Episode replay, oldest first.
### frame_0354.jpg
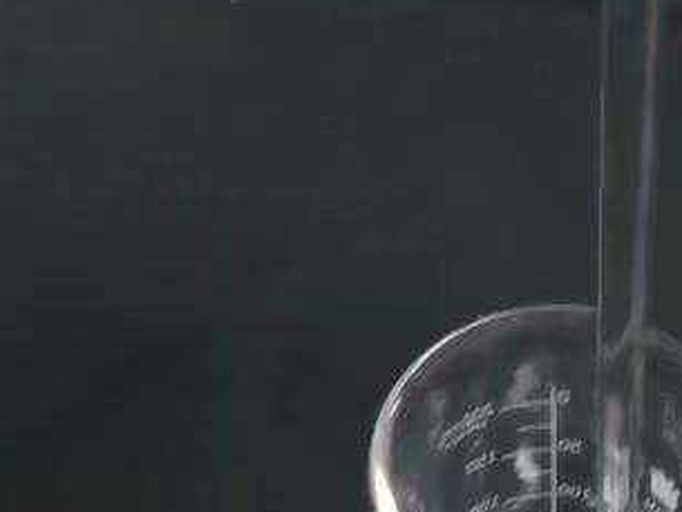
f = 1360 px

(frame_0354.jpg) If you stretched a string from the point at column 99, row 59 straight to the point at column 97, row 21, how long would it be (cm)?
2.3 centimeters.
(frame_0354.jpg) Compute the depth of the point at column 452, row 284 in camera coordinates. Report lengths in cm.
39.9 centimeters.
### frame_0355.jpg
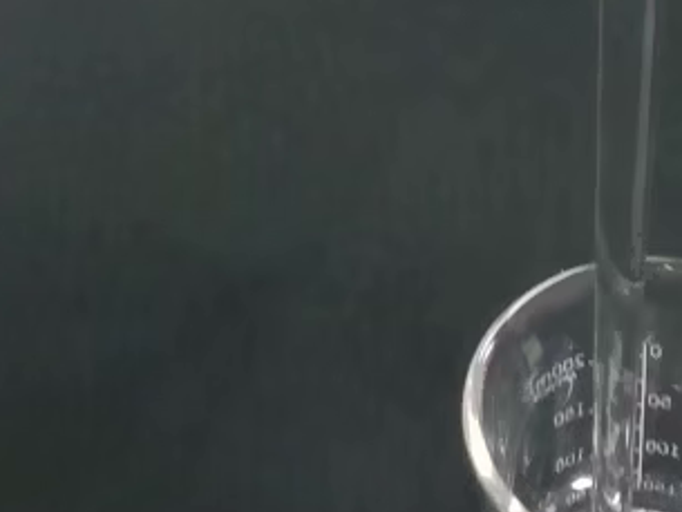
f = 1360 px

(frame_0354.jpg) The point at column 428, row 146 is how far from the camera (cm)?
44.0 centimeters.
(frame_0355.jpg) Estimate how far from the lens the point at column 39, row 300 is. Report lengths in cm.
39.9 centimeters.
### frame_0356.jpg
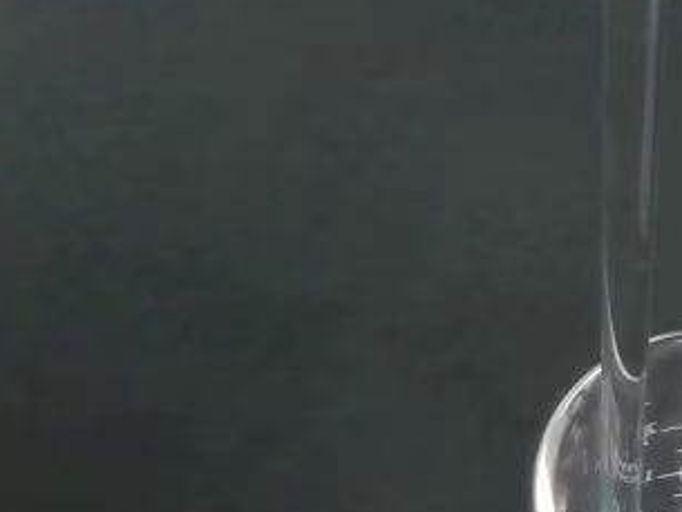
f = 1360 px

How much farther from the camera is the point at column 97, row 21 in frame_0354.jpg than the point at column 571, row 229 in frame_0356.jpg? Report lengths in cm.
10.9 centimeters.
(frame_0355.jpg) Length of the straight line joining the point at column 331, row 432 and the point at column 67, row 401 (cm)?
7.2 centimeters.
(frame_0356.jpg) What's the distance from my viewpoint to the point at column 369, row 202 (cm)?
41.1 centimeters.
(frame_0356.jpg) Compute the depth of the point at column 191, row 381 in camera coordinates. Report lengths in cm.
37.6 centimeters.
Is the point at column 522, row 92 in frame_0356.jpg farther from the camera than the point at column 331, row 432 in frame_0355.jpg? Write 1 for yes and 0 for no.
1
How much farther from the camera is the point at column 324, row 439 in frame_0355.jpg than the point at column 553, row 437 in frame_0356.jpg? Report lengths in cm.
12.2 centimeters.
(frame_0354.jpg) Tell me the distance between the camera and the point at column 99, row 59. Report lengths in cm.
48.8 centimeters.
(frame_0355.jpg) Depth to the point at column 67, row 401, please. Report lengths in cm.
37.5 centimeters.
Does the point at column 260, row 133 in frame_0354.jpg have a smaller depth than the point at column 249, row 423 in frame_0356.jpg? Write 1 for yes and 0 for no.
0
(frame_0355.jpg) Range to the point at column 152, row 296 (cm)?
39.6 centimeters.
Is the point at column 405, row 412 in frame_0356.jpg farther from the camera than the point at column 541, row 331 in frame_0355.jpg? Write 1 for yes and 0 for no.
1
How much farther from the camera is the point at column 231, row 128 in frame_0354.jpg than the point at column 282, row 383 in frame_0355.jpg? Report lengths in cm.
8.7 centimeters.
